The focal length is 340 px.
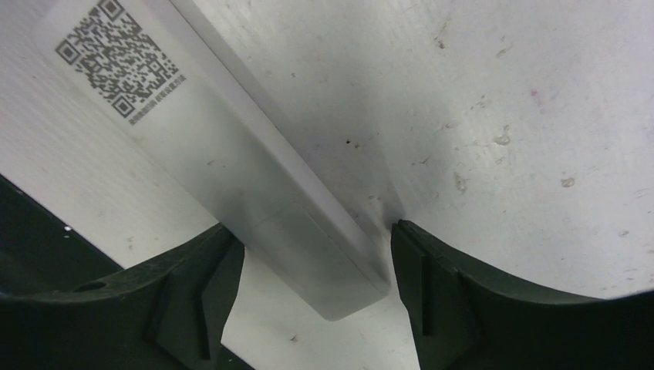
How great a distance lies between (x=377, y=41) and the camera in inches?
4.44

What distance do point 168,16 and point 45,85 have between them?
0.061m

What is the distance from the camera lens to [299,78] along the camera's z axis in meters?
0.119

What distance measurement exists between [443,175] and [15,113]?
0.168 meters

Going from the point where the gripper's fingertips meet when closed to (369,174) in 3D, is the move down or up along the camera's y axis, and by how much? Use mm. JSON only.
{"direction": "up", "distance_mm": 22}

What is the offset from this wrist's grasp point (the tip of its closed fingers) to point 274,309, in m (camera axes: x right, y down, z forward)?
(-0.023, 0.048, 0.028)

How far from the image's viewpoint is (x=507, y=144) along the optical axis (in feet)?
0.427

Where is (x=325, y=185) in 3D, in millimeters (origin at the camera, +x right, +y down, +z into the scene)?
(0, 0, 140)

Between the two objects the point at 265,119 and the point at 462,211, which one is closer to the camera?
the point at 265,119

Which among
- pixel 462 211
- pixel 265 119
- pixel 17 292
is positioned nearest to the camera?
pixel 265 119

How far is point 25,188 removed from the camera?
143 millimetres

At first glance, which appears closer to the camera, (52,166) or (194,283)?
(194,283)

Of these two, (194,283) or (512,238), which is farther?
(512,238)

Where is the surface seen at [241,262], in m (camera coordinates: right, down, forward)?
(-0.038, 0.035, 0.152)

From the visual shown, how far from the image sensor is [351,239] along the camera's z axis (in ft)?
0.432

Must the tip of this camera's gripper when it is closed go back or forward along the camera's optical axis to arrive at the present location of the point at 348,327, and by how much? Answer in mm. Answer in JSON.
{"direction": "forward", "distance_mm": 34}

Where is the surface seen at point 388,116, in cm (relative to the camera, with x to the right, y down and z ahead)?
(2.4, -2.6, 12.5)

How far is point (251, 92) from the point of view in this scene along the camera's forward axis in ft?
0.399

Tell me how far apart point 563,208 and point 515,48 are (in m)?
0.075

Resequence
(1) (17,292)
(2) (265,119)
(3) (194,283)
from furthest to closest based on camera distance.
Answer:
(1) (17,292)
(2) (265,119)
(3) (194,283)

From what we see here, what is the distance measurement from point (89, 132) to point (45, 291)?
0.102 meters

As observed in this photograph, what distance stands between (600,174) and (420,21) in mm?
99

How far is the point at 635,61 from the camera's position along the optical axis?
0.376ft

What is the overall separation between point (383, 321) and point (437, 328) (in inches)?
3.42

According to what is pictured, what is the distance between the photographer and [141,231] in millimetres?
153

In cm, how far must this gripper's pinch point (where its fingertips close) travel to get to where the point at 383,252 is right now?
3.4

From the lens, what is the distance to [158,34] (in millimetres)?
93
